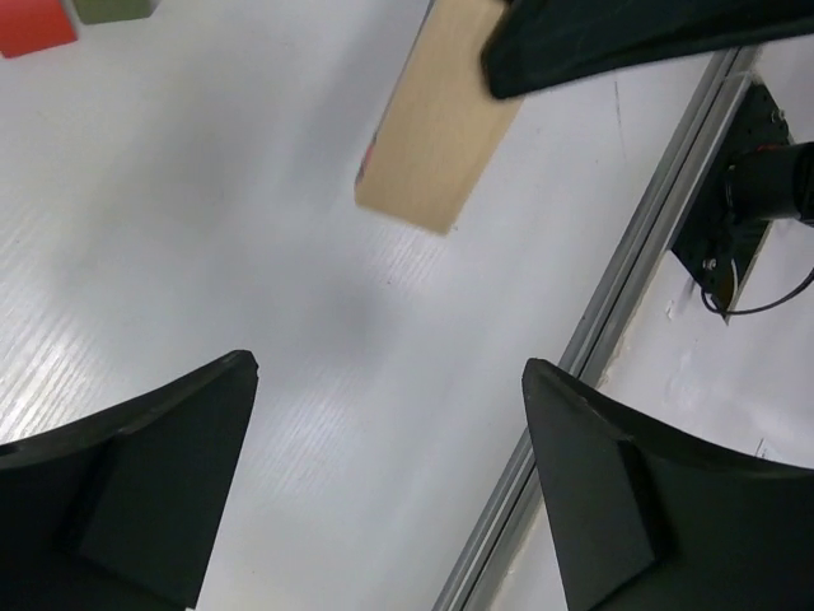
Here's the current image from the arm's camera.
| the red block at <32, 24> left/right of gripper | Left. |
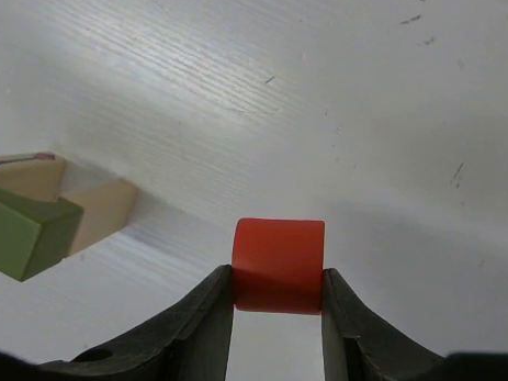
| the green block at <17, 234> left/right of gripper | Left. |
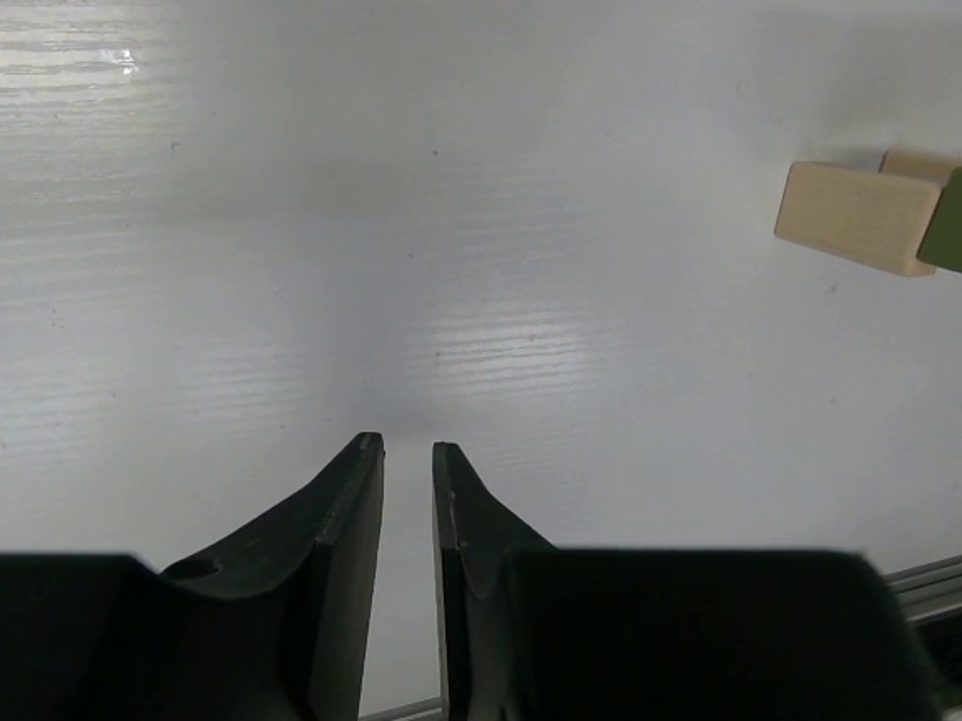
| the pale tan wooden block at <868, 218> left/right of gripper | Right. |
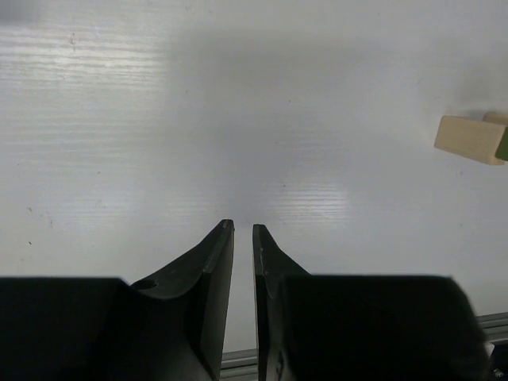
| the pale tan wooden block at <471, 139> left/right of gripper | Right. |
